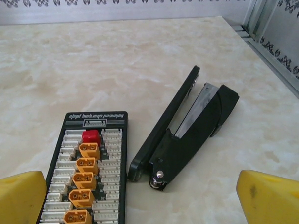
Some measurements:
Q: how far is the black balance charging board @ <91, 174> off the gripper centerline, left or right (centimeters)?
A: 3.9 centimeters left or so.
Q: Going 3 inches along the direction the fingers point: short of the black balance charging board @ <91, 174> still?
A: No
